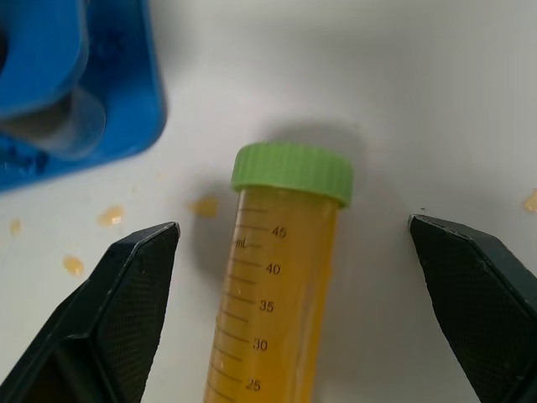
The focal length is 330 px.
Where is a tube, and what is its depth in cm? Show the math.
Location: (280, 277)
Edges: (226, 270), (328, 282)
Apparent size = √((328 - 226)² + (282 - 270)²) = 103 px
Real size ≈ 2.9 cm
Distance from the camera = focal length · real size / apparent size = 330 · 2.9 / 103 = 9.3 cm
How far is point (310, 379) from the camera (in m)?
0.091
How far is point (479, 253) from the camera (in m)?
0.070
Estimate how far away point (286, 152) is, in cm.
9.0
